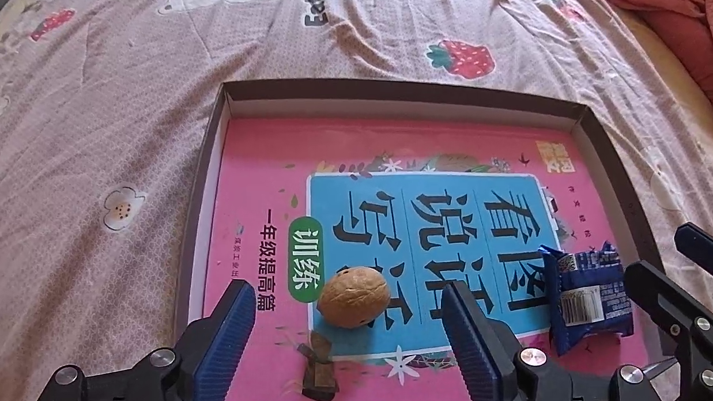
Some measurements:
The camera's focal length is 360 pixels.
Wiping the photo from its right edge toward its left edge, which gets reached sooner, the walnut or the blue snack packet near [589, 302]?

the blue snack packet

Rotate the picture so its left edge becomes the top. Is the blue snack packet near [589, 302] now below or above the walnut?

below

